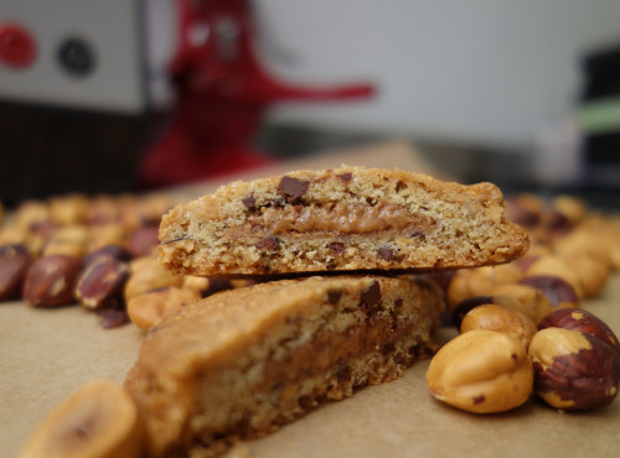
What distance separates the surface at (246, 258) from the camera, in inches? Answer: The camera is separated from the surface at (246, 258) by 5.5 inches.
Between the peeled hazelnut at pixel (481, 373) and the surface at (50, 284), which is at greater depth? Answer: As for the peeled hazelnut at pixel (481, 373) and the surface at (50, 284), the farther away is the surface at (50, 284).
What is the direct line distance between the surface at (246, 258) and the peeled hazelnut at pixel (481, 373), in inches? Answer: From the surface at (246, 258) to the peeled hazelnut at pixel (481, 373) it is 1.8 inches.
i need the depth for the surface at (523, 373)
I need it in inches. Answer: In camera coordinates, the surface at (523, 373) has a depth of 4.7 inches.
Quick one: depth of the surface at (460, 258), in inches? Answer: Measured from the camera, the surface at (460, 258) is 5.5 inches away.
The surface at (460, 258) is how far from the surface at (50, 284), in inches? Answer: A straight line from the surface at (50, 284) to the surface at (460, 258) would be 3.4 inches long.
